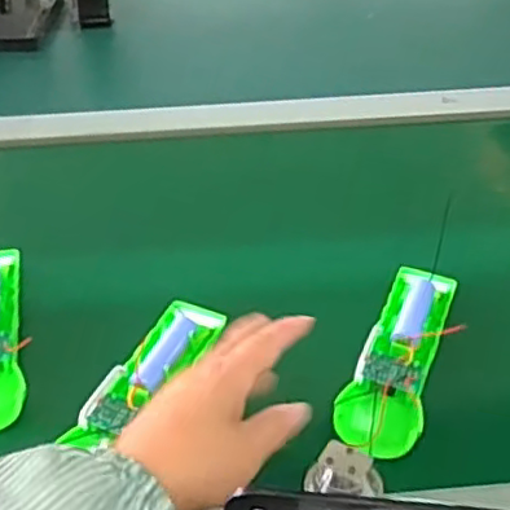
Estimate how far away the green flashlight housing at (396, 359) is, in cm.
50.2
